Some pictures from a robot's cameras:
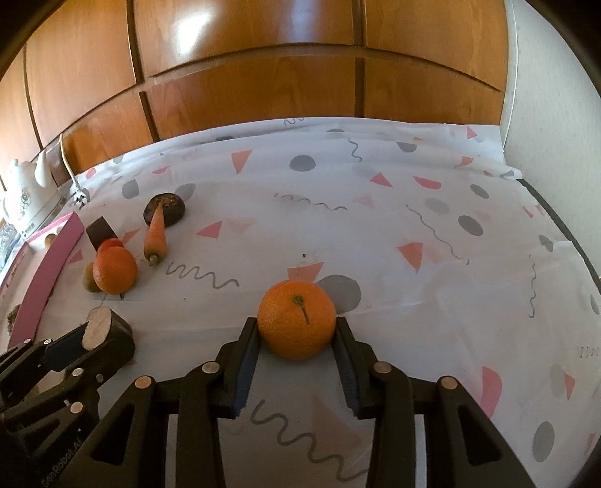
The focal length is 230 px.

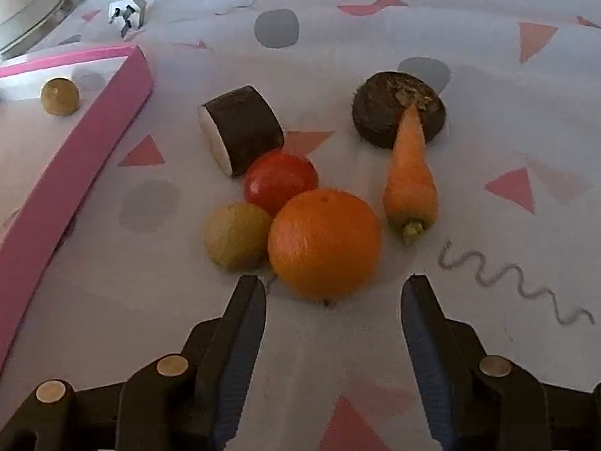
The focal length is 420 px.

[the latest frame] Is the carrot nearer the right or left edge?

right

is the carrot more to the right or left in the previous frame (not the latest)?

left

